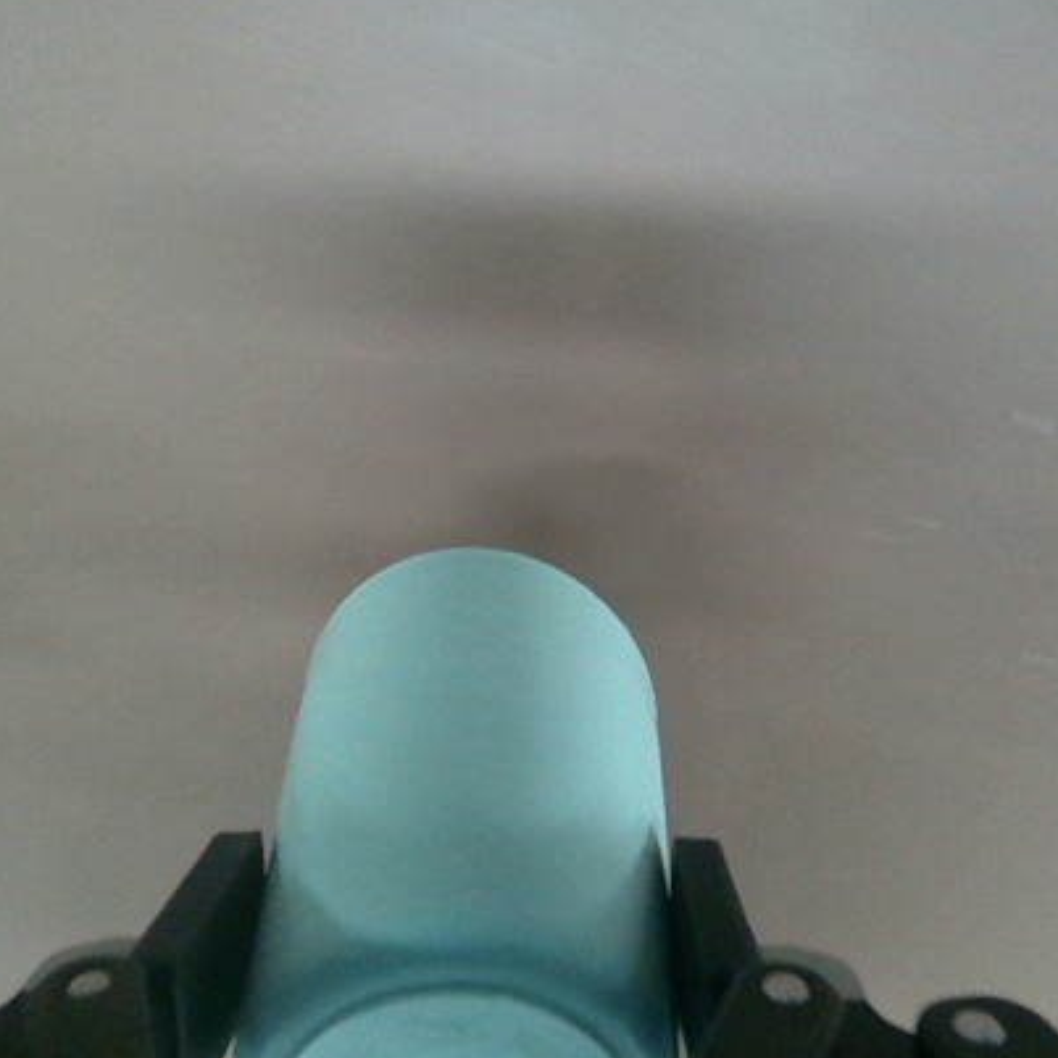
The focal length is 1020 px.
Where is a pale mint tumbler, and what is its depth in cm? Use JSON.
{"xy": [461, 956], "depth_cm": 11.8}
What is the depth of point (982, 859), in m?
0.35
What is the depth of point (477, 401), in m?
0.29
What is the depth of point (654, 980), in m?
0.13
